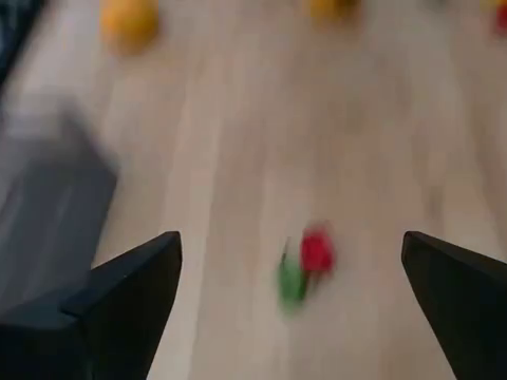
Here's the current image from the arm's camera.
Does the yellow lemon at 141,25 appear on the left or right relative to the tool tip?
left
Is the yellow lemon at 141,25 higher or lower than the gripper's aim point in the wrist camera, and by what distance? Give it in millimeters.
106 up
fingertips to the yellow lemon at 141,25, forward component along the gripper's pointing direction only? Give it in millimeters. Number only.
360
